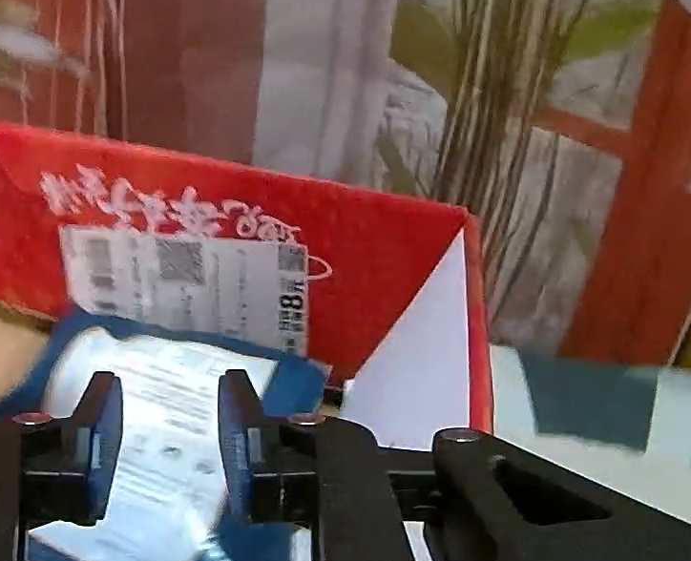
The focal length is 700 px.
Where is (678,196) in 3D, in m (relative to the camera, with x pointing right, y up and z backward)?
(0.261, 0.057, -0.506)

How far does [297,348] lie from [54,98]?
0.326 metres

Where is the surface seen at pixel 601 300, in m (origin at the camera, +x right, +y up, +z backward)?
(0.211, -0.019, -0.557)

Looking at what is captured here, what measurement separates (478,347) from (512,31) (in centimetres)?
30.4

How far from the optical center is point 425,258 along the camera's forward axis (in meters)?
0.330

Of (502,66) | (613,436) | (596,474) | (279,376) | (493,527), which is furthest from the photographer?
(502,66)

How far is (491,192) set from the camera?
0.529m

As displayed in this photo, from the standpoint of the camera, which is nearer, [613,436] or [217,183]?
[217,183]

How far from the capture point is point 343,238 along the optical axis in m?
0.330

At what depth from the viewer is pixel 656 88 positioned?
468 millimetres

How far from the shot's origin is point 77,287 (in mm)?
360

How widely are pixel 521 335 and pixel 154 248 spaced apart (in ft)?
1.132

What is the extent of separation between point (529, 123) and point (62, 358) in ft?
1.175

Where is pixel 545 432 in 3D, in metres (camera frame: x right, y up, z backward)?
(0.117, -0.086, -0.392)

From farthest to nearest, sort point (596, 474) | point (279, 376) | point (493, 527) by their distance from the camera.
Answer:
point (596, 474) > point (279, 376) > point (493, 527)

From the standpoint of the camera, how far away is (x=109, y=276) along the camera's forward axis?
354 millimetres

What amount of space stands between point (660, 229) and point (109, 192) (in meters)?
0.412

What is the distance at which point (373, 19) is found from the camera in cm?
47.7

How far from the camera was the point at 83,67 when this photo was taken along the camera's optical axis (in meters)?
0.515

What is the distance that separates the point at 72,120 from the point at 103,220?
24.9 centimetres

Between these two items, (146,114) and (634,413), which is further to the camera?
(146,114)

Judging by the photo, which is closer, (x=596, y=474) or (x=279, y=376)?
(x=279, y=376)

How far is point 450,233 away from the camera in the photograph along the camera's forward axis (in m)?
0.323
